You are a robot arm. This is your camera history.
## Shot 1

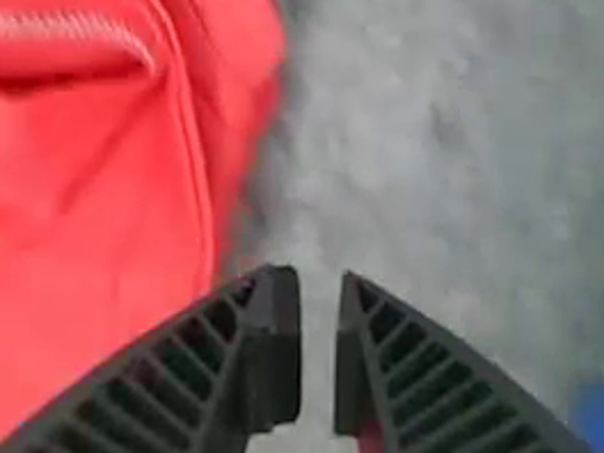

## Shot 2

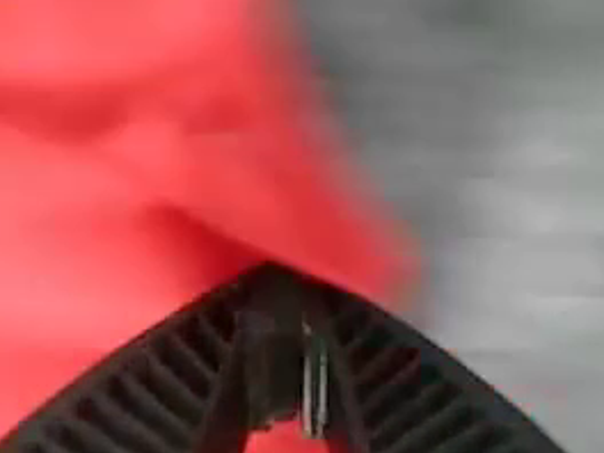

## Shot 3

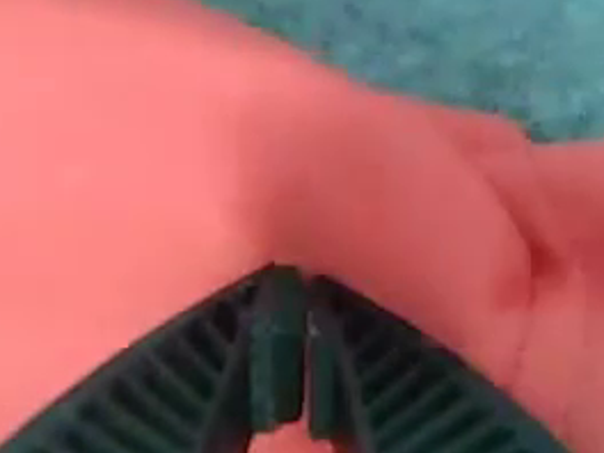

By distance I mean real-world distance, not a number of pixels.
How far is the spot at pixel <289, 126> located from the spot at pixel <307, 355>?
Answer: 2.9cm.
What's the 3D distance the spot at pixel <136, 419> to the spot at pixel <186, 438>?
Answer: 0.6cm.
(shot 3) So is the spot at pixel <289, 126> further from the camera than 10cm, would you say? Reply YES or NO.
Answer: YES.
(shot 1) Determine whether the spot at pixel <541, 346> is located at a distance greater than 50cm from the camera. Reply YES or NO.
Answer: NO.
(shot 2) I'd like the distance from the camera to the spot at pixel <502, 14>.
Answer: 13.8cm.
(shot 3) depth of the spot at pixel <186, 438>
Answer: 10.4cm.
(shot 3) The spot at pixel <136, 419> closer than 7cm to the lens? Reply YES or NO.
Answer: NO.
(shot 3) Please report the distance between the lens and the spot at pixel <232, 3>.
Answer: 14.2cm.
